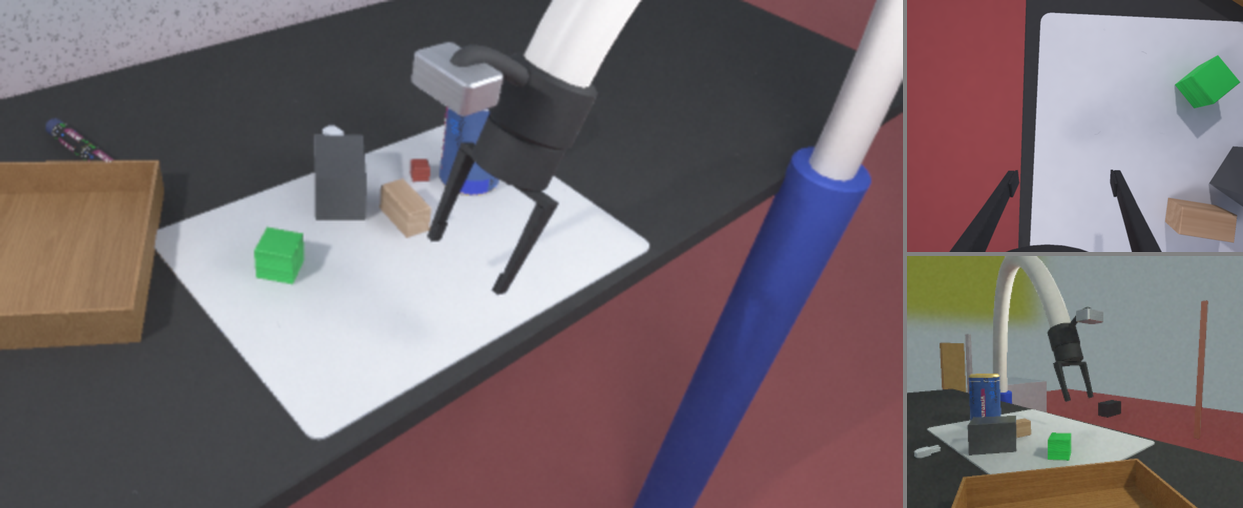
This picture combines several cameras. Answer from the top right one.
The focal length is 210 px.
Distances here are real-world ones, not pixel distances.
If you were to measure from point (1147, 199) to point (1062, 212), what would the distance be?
0.09 metres

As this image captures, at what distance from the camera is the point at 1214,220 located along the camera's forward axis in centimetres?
19.9

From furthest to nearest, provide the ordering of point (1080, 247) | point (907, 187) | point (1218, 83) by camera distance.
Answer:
point (907, 187) → point (1080, 247) → point (1218, 83)

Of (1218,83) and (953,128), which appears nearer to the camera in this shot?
(1218,83)

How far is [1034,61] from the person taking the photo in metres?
0.24

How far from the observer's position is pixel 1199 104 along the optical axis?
222 millimetres

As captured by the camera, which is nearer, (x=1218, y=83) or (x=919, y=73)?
(x=1218, y=83)

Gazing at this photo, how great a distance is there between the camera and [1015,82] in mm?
1001

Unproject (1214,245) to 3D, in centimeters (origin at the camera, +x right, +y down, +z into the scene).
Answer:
(15.3, 13.1, 22.9)

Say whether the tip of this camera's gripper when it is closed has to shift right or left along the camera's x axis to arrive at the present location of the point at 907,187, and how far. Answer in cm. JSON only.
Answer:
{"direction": "left", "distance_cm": 77.0}

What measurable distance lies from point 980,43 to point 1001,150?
52.7 centimetres

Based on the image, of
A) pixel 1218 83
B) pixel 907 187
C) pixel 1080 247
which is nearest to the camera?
pixel 1218 83

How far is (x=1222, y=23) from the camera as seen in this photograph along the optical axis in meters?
0.24

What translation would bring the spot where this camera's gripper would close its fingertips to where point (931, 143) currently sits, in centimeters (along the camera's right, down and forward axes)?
(-66.4, 4.3, 81.6)

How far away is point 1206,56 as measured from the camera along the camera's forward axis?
239 millimetres

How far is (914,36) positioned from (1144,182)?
49.25 inches

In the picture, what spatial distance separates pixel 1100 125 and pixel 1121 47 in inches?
3.64

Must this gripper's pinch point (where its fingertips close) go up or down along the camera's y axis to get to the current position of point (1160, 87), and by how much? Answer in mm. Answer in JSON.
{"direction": "up", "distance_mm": 83}

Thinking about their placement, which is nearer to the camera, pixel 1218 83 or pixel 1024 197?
pixel 1218 83

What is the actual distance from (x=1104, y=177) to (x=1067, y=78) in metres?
0.12

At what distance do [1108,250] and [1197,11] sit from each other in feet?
0.95

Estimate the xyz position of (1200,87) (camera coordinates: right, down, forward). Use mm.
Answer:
(122, -38, 203)

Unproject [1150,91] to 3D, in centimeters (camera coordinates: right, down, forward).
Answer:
(8.5, -3.9, 23.6)

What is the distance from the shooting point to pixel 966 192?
0.97 meters

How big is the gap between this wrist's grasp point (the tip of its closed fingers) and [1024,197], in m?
0.09

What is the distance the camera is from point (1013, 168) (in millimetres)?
981

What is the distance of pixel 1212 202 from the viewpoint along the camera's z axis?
0.23 m
